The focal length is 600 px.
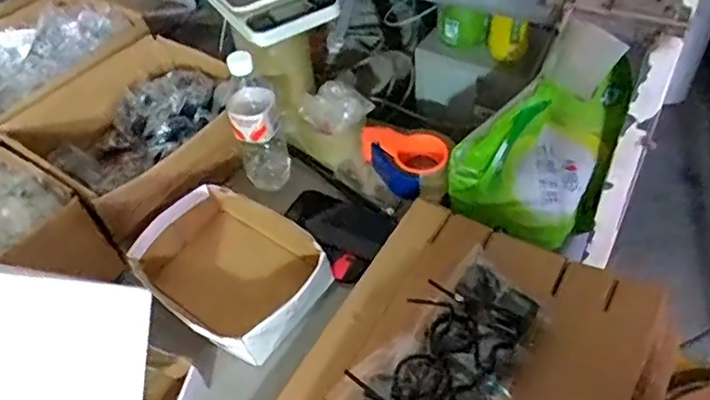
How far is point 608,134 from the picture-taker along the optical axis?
785 millimetres

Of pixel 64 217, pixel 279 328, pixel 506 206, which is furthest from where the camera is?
pixel 506 206

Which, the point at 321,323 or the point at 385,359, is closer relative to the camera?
the point at 385,359

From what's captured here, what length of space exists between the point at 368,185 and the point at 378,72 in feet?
1.144

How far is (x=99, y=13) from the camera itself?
1165mm

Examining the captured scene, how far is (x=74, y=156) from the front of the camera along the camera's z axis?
0.973 meters

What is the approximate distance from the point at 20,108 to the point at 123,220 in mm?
395

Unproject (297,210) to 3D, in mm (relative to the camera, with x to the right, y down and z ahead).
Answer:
(-84, 15, 874)

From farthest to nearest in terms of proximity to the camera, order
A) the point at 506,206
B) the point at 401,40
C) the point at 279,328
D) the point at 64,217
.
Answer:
the point at 401,40 > the point at 506,206 > the point at 64,217 > the point at 279,328

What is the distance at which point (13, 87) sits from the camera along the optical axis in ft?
3.528

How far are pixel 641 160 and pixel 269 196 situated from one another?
53.5cm

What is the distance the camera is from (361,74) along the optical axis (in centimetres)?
114.9

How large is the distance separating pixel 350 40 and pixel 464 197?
1.727ft

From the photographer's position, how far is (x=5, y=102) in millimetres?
1071

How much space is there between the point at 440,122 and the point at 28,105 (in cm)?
74.6

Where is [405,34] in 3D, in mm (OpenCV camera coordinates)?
(108, -358, 1290)

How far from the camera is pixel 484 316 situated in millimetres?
659

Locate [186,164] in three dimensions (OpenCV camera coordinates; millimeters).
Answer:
(-260, -55, 922)

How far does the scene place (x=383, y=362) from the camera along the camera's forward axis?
2.068 ft

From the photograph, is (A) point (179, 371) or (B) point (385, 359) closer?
(B) point (385, 359)

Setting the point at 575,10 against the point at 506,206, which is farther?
the point at 506,206

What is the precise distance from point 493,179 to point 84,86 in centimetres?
74.4

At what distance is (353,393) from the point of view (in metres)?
0.604
